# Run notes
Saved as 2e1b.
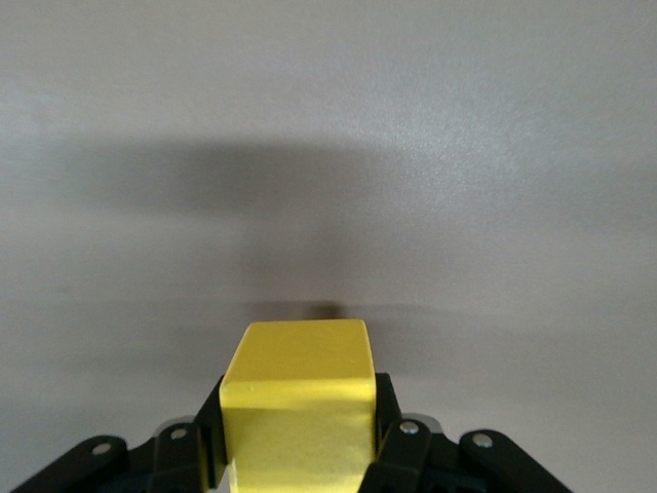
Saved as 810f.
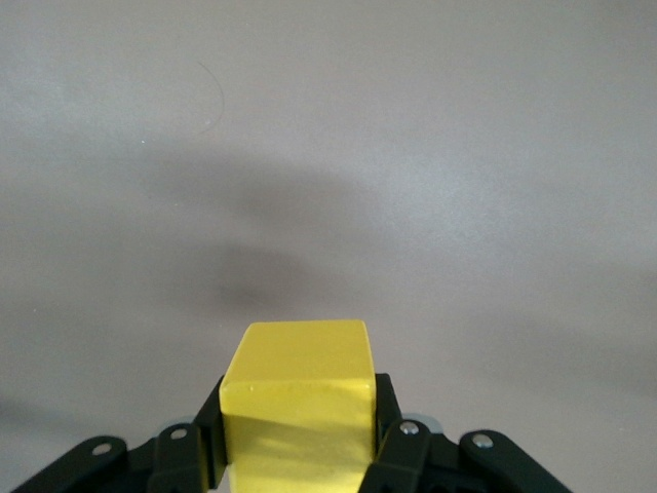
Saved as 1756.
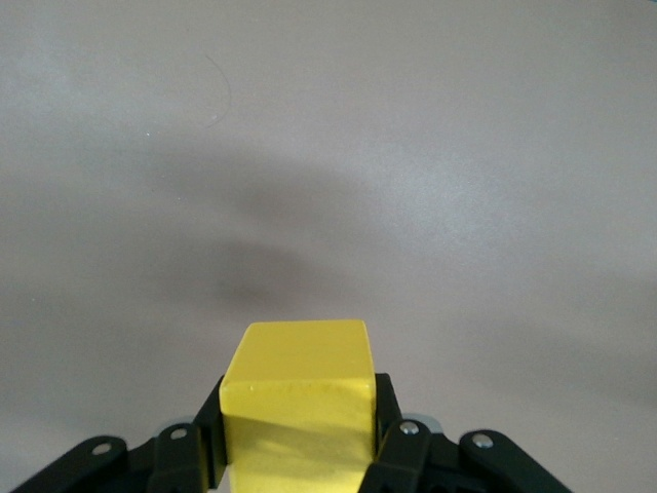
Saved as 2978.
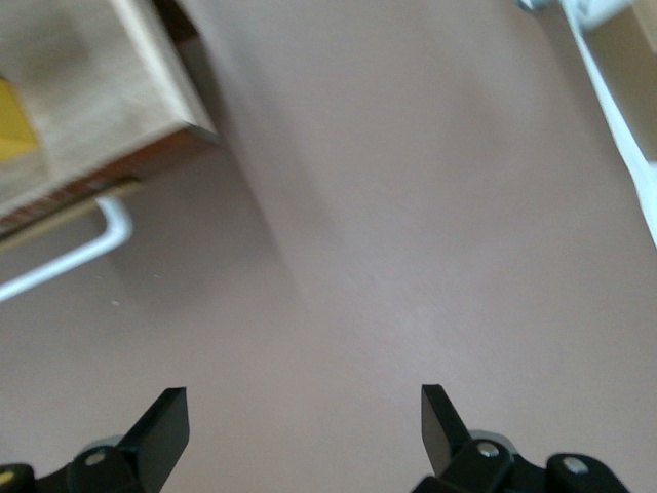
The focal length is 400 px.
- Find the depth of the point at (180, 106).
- 24.2 centimetres.
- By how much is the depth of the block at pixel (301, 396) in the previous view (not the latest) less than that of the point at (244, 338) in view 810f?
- 3.0 centimetres.
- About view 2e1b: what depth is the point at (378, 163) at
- 17.9 centimetres.
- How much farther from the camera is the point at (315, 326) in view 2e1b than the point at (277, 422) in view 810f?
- 3.8 centimetres.
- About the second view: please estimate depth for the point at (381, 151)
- 32.2 centimetres.
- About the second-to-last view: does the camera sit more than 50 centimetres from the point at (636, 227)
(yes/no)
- No.
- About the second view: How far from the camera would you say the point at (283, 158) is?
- 32.7 centimetres.
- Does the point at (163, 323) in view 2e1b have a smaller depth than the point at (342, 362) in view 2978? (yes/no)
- Yes.
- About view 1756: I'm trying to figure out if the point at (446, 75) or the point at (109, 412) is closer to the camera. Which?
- The point at (446, 75).
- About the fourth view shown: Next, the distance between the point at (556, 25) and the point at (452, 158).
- 17.1 centimetres.
